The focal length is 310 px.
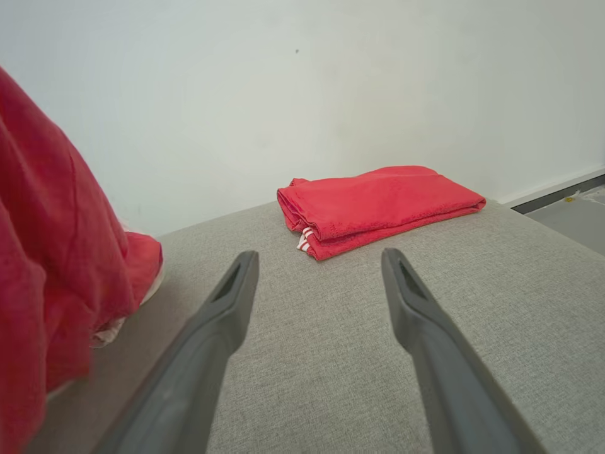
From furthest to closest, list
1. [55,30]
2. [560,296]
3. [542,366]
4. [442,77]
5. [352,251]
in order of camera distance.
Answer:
[442,77], [55,30], [352,251], [560,296], [542,366]

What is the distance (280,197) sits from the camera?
413mm

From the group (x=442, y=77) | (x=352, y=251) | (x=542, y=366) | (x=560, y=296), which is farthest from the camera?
(x=442, y=77)

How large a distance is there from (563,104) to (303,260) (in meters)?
0.86

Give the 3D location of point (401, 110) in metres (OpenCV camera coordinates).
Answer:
(0.215, -0.253, 0.671)

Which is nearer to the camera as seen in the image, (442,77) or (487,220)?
(487,220)

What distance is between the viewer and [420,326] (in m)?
0.07

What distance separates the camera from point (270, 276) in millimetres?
302

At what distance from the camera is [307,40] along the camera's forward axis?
0.59 metres

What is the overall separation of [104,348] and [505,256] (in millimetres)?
362

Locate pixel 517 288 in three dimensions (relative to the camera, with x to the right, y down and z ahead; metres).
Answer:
(0.174, 0.049, 0.229)

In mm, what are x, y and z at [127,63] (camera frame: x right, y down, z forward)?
(-292, -273, 553)

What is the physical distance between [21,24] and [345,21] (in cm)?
52.6

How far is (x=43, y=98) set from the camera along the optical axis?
0.55m

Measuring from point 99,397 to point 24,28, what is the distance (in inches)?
23.18

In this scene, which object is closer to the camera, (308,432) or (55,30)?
(308,432)

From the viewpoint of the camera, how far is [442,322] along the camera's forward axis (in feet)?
0.24

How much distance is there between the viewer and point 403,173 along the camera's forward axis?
0.43m

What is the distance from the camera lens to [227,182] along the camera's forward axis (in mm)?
661

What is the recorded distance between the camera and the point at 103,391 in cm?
22.5

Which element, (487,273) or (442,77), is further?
(442,77)

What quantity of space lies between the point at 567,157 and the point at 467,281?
0.86m

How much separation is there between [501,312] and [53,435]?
0.33 metres
